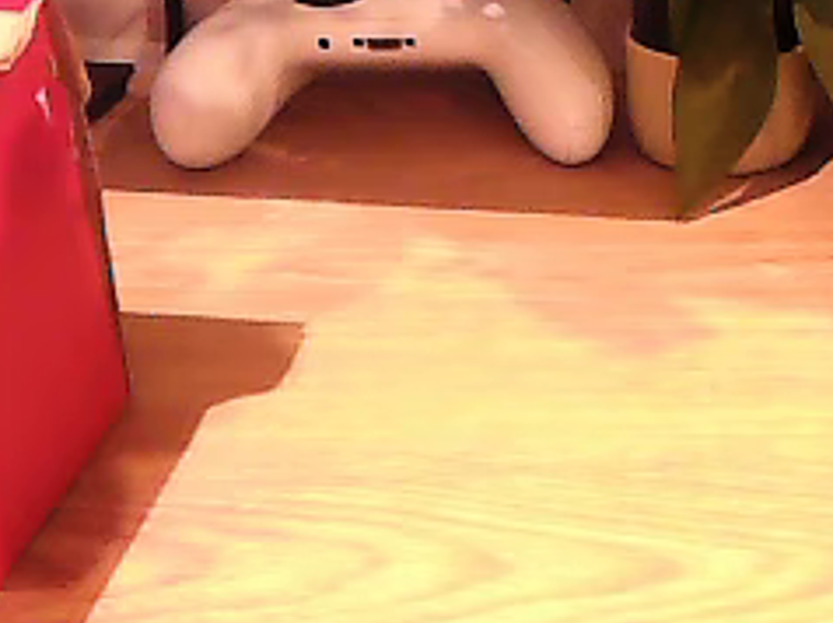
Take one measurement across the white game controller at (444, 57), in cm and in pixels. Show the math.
Real span ≈ 15.1 cm
Edges: (165, 60), (599, 56)
Span in the image = √((599 - 165)² + (60 - 56)²) = 434 px
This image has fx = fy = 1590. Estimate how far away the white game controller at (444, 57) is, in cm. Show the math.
Depth = focal length × real span / span in the image = 1590 × 15.1 / 434 = 55.3 cm
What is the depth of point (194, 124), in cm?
55.1
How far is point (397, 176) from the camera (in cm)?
55.5
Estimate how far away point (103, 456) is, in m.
0.404
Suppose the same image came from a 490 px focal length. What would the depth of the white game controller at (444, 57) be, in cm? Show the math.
Depth = focal length × real span / span in the image = 490 × 15.1 / 434 = 17.0 cm
